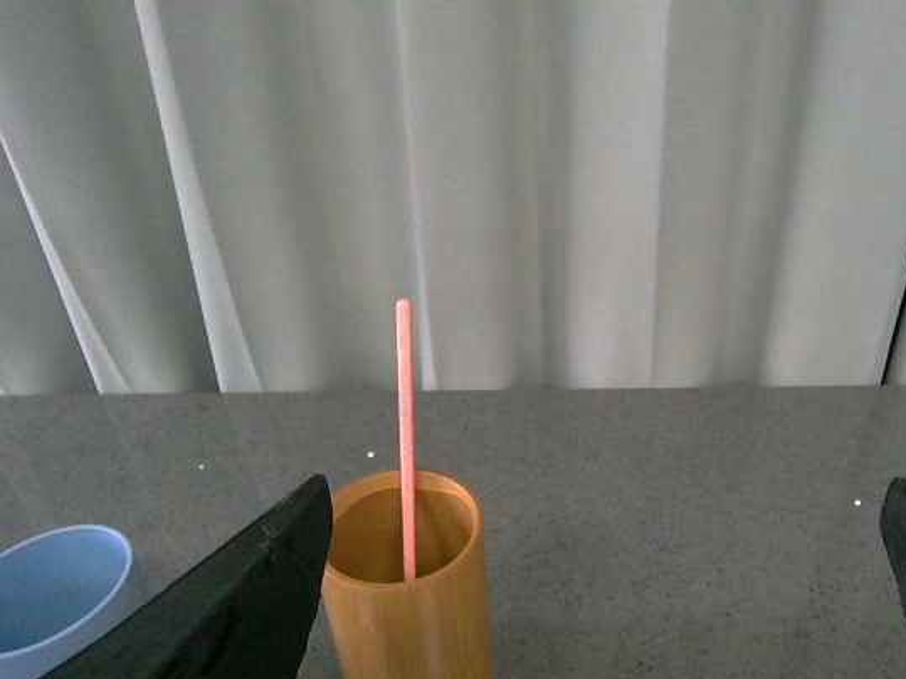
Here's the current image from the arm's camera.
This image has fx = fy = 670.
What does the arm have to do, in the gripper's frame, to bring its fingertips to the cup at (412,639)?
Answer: Left: 6.5 cm / down: 19.5 cm / forward: 11.7 cm.
